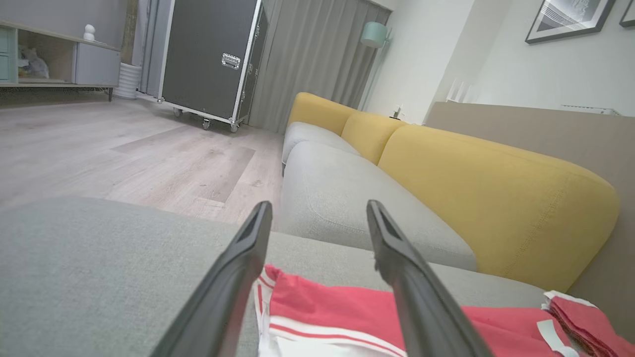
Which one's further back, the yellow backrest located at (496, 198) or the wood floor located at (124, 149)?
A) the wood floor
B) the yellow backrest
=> A
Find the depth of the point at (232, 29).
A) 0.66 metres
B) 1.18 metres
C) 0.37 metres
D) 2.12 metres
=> D
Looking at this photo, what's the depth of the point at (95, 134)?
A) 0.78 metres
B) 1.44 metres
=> B
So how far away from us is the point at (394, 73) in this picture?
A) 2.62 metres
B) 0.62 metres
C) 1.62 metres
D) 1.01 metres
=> A
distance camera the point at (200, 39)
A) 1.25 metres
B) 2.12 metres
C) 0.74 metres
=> B
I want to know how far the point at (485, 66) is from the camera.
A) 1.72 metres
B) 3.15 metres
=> A
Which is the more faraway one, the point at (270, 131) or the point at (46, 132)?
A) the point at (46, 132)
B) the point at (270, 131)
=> B
